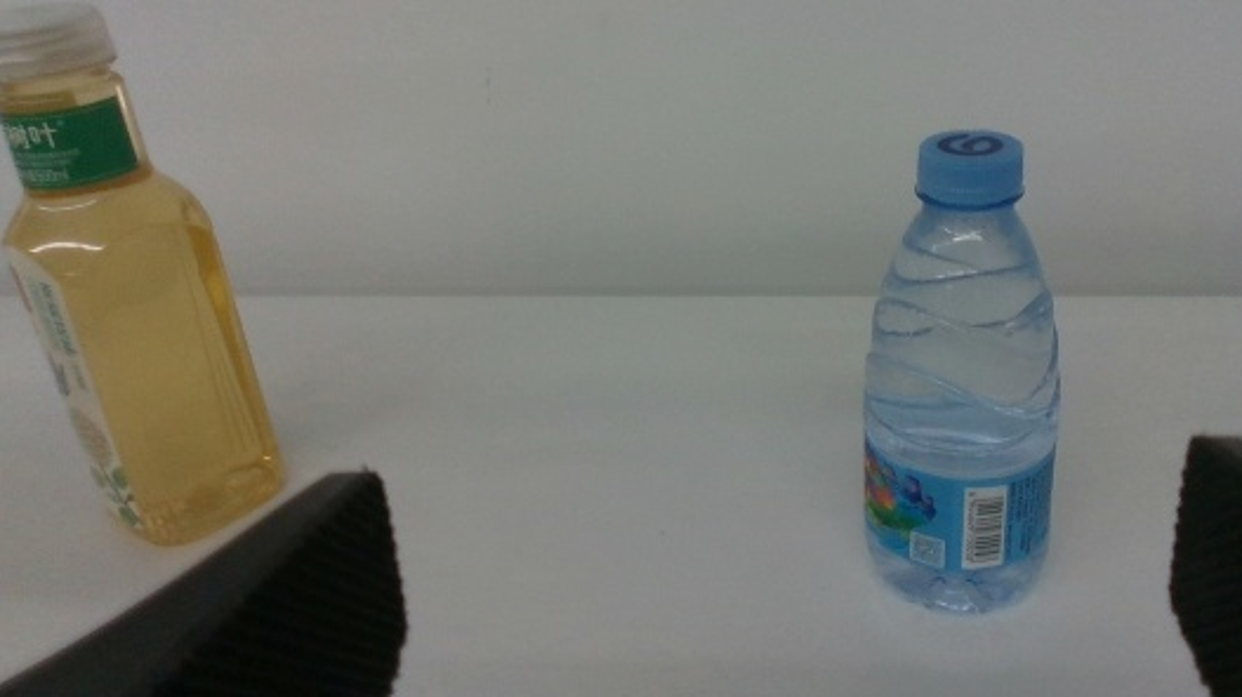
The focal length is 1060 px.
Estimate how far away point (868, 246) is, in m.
0.659
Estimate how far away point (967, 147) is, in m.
0.333
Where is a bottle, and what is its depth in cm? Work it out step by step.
Pixel: (962, 366)
Edge pixels: (962, 133), (962, 611)
Apparent size = 611 - 133 = 478 px
Real size: about 16.3 cm
Distance from the camera = focal length * real size / apparent size = 1060 * 16.3 / 478 = 36.1 cm
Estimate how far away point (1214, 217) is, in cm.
63.4
